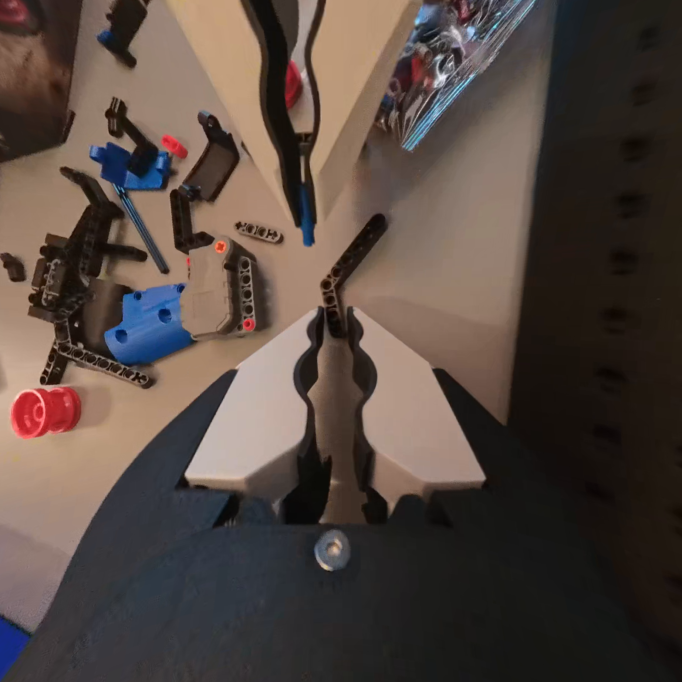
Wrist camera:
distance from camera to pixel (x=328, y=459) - 15.2 centimetres
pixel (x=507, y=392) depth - 13.5 centimetres
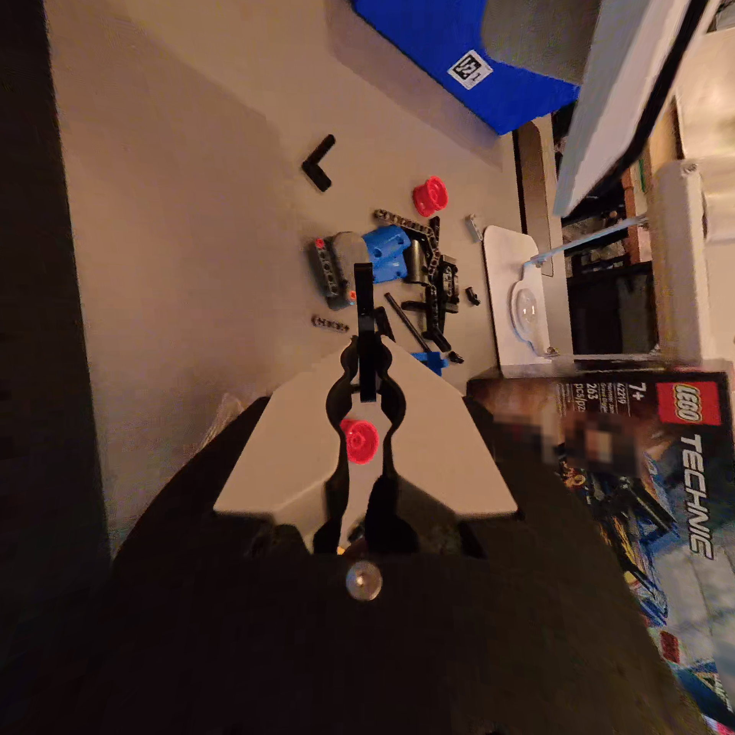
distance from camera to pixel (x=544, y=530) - 6.0 centimetres
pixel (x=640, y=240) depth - 133.0 centimetres
